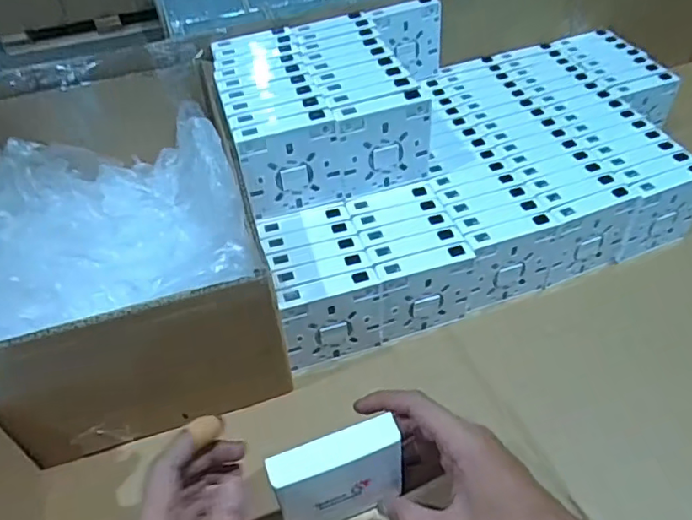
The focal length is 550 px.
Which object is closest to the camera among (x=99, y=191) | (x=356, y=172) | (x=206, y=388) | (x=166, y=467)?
(x=166, y=467)

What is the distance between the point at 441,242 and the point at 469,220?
4.1 cm

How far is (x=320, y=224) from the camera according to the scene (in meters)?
0.502

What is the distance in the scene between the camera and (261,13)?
2.294 metres

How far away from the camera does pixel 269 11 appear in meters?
2.322

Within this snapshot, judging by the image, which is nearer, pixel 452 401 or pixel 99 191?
pixel 452 401

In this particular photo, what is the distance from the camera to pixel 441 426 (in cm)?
35.7

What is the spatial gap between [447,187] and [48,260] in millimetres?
369

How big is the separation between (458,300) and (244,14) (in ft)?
7.000

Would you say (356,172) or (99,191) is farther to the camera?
(99,191)

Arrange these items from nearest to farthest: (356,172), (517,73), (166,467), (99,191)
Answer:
(166,467) → (356,172) → (99,191) → (517,73)

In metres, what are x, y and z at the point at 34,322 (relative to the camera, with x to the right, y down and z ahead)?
(-0.243, 0.049, 0.429)

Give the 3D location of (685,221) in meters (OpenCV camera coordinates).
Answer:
(0.343, -0.039, 0.556)

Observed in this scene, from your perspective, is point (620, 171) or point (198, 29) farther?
point (198, 29)

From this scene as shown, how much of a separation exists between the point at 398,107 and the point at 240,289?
21.6cm

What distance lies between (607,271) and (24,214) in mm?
581

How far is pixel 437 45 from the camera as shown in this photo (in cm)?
64.2

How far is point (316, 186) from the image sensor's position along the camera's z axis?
0.501 metres

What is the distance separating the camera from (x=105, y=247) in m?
0.527

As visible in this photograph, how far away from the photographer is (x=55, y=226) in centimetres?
52.9

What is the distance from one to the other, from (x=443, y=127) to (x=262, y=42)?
210 mm

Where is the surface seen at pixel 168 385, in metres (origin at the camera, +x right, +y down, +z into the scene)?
(-0.137, 0.097, 0.427)

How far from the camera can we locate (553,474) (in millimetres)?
417
